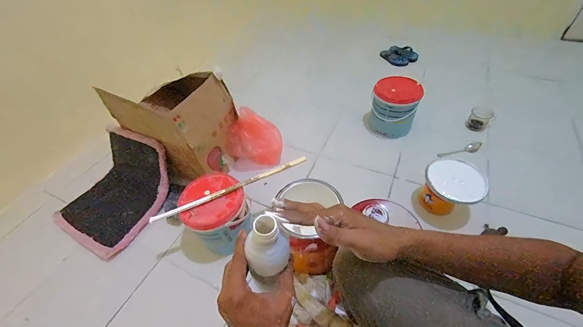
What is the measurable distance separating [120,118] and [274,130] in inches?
22.11

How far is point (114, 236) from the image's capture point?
88.2 cm

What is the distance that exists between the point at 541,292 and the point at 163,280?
3.044 feet

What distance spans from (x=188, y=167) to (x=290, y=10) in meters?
0.722

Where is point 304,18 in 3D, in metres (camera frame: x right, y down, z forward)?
(0.051, -0.580, 1.018)

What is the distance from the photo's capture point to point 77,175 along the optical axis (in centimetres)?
114.4

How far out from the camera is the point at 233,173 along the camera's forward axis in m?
1.041

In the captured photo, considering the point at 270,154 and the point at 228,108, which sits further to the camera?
the point at 270,154

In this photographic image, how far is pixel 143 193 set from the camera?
0.954 meters

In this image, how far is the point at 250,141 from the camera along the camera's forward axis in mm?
1020

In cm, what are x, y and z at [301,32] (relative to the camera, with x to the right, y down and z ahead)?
(4.2, -55.0, 106.8)

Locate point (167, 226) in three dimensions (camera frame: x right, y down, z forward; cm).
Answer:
(-45.9, 23.4, 94.1)

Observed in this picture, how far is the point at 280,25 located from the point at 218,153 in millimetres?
576

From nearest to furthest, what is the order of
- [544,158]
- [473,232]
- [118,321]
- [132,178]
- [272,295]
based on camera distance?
[272,295] < [118,321] < [473,232] < [132,178] < [544,158]

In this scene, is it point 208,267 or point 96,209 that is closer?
point 208,267

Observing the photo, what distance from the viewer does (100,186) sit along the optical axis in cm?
102.5

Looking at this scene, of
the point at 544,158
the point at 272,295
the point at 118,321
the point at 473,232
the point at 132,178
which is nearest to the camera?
the point at 272,295

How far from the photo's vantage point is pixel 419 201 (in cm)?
90.1

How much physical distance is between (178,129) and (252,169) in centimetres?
35.9

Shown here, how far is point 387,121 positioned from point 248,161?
2.014 ft

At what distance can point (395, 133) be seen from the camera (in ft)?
3.738

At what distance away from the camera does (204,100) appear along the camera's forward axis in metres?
0.881

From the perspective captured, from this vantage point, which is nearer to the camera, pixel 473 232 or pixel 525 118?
pixel 473 232
